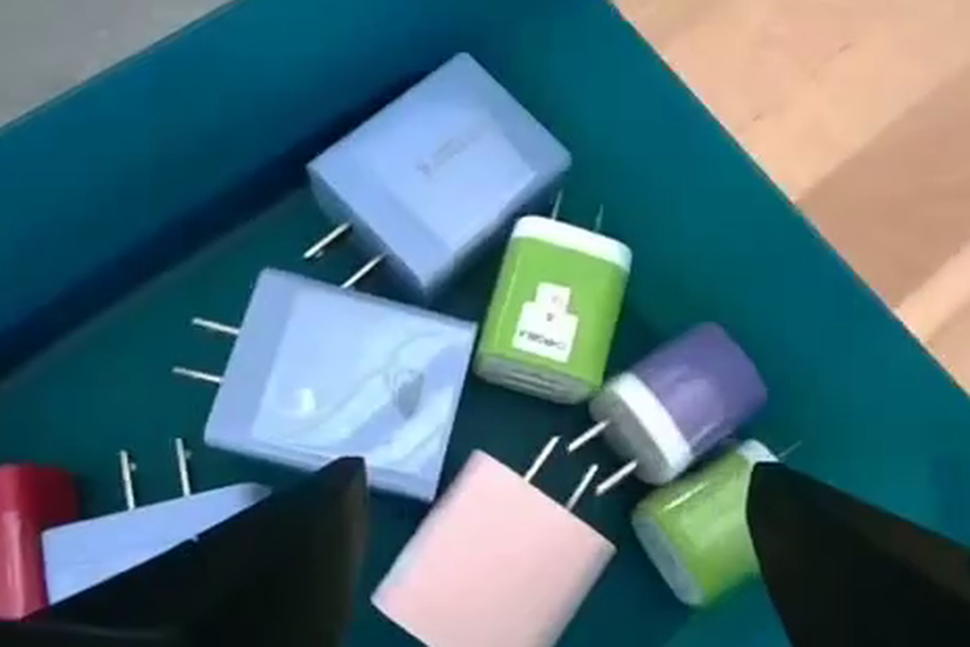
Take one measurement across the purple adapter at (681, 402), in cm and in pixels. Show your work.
Real size: about 4.2 cm
Edges: (614, 448), (747, 359)
Apparent size = sqrt((747 - 614)^2 + (448 - 359)^2) = 160 px
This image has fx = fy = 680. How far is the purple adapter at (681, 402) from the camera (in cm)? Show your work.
Distance = focal length * real size / apparent size = 680 * 4.2 / 160 = 17.9 cm
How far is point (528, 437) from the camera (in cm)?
19.3
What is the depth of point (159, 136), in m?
0.15
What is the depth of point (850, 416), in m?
0.16
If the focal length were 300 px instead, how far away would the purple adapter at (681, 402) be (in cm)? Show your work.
Distance = focal length * real size / apparent size = 300 * 4.2 / 160 = 7.9 cm
